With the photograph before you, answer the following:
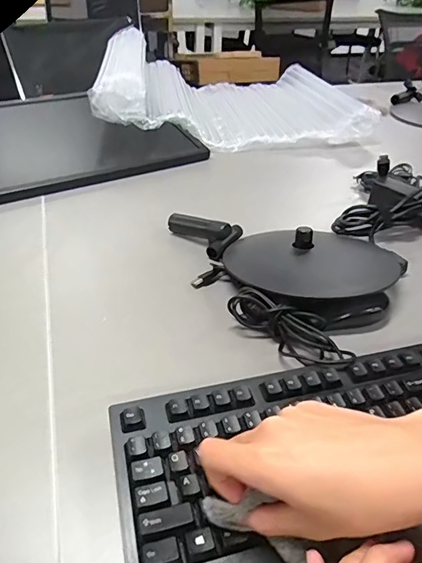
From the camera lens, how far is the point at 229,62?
7.544ft

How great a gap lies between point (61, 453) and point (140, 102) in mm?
678

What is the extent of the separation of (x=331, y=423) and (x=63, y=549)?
20.5 cm

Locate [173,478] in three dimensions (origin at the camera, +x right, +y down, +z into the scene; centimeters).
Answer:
(-2.8, 14.7, 32.4)

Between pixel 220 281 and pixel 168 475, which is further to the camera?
pixel 220 281

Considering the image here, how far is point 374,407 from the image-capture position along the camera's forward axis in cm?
37.3

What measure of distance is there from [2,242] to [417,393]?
22.65 inches

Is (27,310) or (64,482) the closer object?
(64,482)

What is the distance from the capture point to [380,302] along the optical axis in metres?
0.49

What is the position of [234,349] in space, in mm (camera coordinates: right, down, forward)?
(25, 73, 465)

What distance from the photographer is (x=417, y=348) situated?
1.407 ft

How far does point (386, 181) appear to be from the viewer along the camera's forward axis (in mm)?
692

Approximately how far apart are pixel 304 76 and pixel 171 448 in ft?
3.74

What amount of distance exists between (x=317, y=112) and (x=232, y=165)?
305mm

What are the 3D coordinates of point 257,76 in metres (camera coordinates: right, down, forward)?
(0.253, -1.126, 2.378)

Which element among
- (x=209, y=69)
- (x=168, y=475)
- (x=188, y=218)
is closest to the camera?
(x=168, y=475)

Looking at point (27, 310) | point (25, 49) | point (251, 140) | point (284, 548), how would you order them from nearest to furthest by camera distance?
point (284, 548)
point (27, 310)
point (251, 140)
point (25, 49)

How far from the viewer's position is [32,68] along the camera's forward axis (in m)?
2.04

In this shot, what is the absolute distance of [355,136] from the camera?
0.95 m

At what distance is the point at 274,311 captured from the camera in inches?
17.95

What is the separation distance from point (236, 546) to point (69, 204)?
0.58m

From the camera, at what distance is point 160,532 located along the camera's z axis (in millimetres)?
290

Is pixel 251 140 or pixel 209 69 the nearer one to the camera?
pixel 251 140
